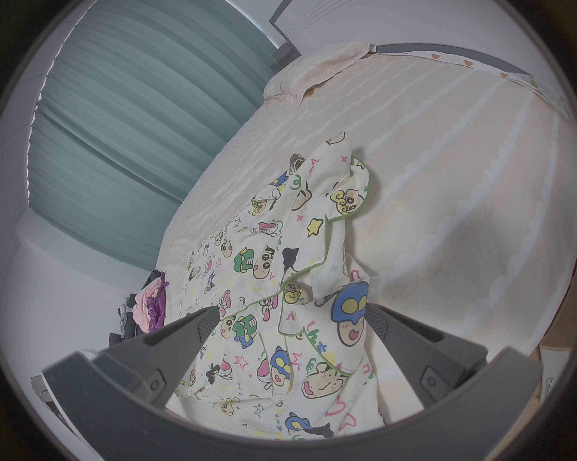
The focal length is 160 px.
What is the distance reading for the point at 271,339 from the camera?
17.8 centimetres

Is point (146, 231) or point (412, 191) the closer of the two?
point (412, 191)

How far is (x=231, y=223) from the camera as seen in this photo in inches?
14.34

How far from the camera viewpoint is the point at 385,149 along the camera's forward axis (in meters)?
0.187

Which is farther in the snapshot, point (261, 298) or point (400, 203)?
point (261, 298)

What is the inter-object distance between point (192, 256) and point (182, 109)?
52.22 inches

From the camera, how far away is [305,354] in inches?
5.47

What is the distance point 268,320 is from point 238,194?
34.0cm

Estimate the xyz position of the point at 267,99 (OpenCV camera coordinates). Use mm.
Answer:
(-138, -887, 852)

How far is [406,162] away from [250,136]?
68.1cm

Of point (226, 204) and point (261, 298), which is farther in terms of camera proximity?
point (226, 204)

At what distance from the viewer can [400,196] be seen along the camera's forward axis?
15.3 centimetres

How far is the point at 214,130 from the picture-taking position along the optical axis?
1163 millimetres

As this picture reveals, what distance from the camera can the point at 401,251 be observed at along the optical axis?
0.133m

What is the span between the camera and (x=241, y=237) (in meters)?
0.293

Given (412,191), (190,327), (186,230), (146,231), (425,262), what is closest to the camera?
(190,327)

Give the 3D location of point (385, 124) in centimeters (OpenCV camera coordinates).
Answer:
(16.3, -17.9, 20.3)

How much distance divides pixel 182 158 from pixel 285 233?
158.2 cm

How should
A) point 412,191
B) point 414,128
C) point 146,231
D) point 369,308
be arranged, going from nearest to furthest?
point 369,308 < point 412,191 < point 414,128 < point 146,231

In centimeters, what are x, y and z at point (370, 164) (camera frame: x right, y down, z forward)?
(11.6, -9.4, 19.6)

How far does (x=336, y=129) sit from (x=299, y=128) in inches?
5.12

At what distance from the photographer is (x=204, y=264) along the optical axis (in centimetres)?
38.5

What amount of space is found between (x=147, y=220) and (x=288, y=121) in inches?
79.36
